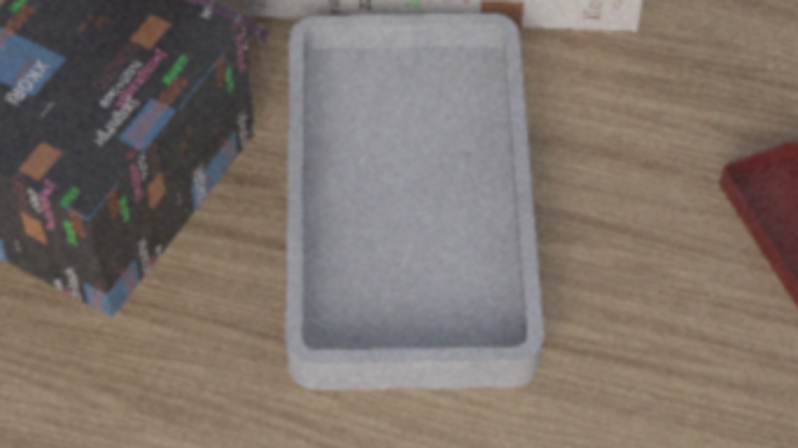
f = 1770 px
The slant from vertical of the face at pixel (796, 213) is 90 degrees.
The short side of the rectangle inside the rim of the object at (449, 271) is 8.6 cm.
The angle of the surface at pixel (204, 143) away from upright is 0 degrees.
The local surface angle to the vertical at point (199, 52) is 90 degrees.
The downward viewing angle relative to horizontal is 56 degrees.
